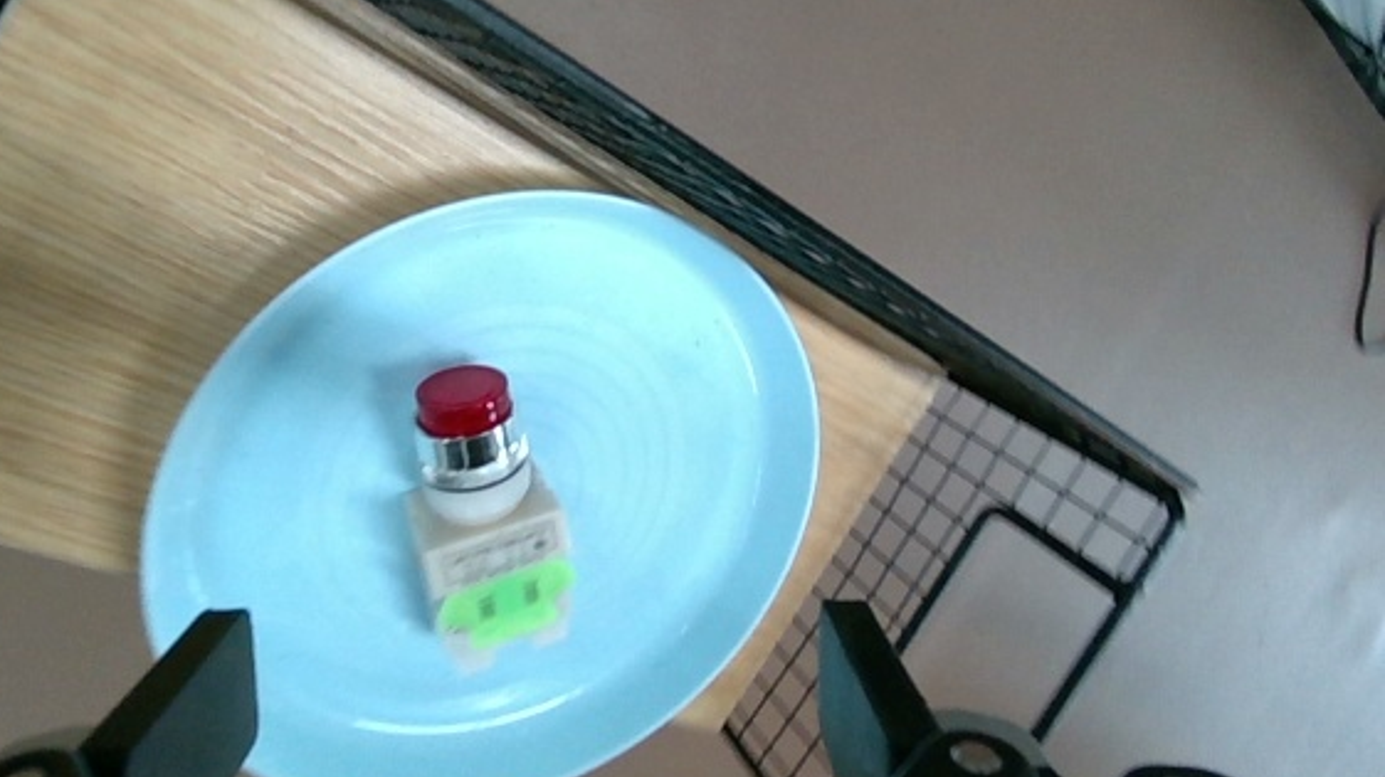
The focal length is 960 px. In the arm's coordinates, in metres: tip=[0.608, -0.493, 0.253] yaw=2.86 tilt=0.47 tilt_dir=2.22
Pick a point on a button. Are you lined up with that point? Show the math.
Button: pixel (480, 514)
Going straight down, the gripper lands at: (440, 426)
Gap right in the image ~ 0.007 m
Gap up in the image ~ -0.025 m
Image right, in the arm's axes = (cos(yaw), sin(yaw)) = (cos(2.86), sin(2.86)) = (-0.961, 0.278)
Image up, in the arm's axes = (-sin(yaw), cos(yaw)) = (-0.278, -0.961)
Move = gap right * image right + gap up * image up = 0.007 * (-0.961, 0.278) + (-0.025) * (-0.278, -0.961) = (0.000, 0.026) m
New position = tip + move = (0.608, -0.493) + (0.000, 0.026) = (0.608, -0.467) m
Distance to move = sqrt(0.000**2 + 0.026**2) = 0.026 m
Lined up (within 0.02 m)? 0.026 >= 0.02, so no
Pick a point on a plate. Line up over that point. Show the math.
Plate: pixel (645, 378)
Going straight down, the gripper lands at: (440, 426)
Gap right in the image ~ 0.064 m
Gap up in the image ~ -0.012 m (measured in the arm's xy plane; from this camera angle, the point appears above the landing spot)
Image right, in the arm's axes = (cos(yaw), sin(yaw)) = (cos(2.86), sin(2.86)) = (-0.961, 0.278)
Image up, in the arm's axes = (-sin(yaw), cos(yaw)) = (-0.278, -0.961)
Move = gap right * image right + gap up * image up = 0.064 * (-0.961, 0.278) + (-0.012) * (-0.278, -0.961) = (-0.058, 0.029) m
New position = tip + move = (0.608, -0.493) + (-0.058, 0.029) = (0.550, -0.464) m
Distance to move = sqrt((-0.058)**2 + 0.029**2) = 0.065 m
Lined up before moving (within 0.02 m)? 0.065 >= 0.02, so no
